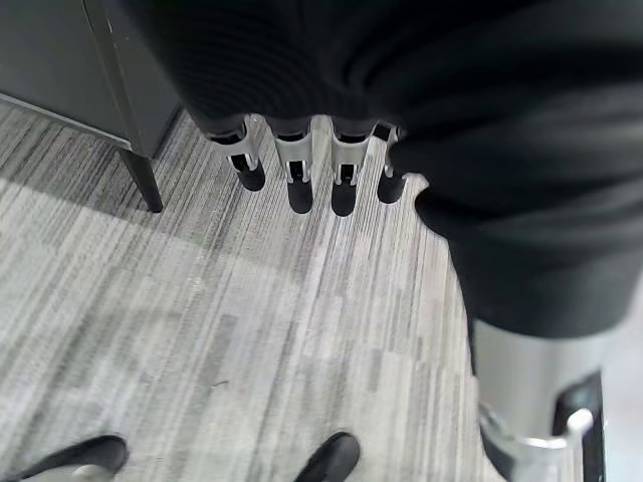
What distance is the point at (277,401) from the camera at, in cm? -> 58.9
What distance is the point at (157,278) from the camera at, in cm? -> 56.7
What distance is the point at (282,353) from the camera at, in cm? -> 61.6
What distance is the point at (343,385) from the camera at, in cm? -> 64.6
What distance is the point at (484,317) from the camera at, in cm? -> 8.1
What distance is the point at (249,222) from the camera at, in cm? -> 66.8
